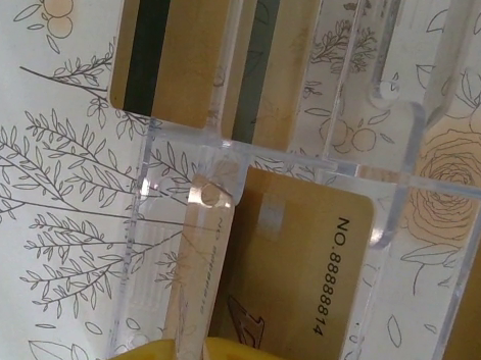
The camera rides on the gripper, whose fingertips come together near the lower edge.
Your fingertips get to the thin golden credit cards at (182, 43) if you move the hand 0.2 centimeters left, 6.6 centimeters up and 4.6 centimeters forward.
